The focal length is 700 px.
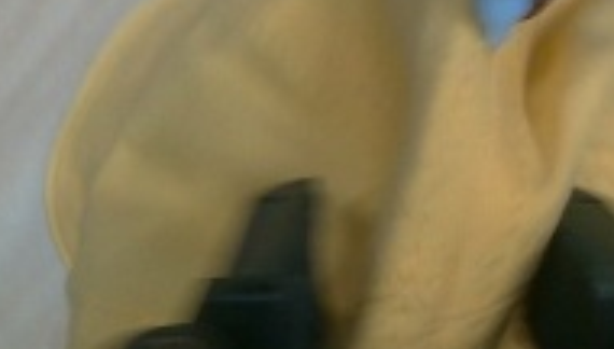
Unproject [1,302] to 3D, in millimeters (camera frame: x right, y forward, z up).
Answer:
(-98, 232, -42)

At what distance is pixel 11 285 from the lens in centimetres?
23.2

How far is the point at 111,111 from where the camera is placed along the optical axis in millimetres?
227

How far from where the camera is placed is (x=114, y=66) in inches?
9.05

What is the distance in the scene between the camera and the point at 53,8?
23.6 centimetres

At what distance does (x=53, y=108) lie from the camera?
234 mm

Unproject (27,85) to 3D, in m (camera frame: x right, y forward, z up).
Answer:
(-0.090, 0.236, 0.028)

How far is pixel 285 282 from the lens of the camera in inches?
3.15

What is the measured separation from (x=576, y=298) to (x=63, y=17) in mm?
201

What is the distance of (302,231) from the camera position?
3.72 inches

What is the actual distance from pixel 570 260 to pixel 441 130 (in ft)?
0.075

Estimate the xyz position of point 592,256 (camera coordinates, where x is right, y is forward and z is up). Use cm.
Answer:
(3.4, 8.1, -1.0)

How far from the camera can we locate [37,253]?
0.231 meters

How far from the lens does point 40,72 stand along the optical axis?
0.235 metres
